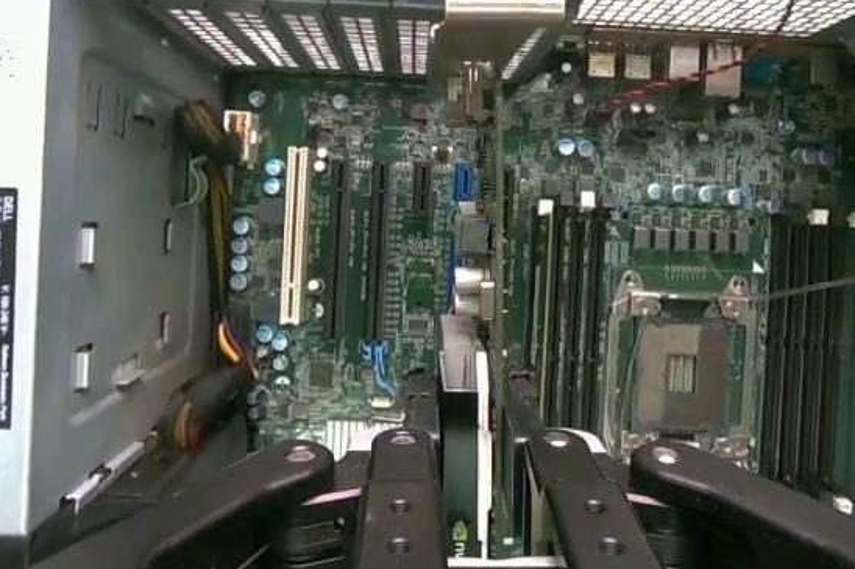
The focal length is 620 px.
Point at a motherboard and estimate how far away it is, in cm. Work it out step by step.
Position in the image: (640, 229)
Edge pixels: (232, 237), (849, 271)
Size in pixels = sqrt((849 - 232)^2 + (271 - 237)^2) = 618 px
True size: about 31.5 cm
Distance = focal length * true size / size in pixels = 620 * 31.5 / 618 = 31.6 cm
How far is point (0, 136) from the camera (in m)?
0.162
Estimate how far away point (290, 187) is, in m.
0.295
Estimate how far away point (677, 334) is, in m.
0.311
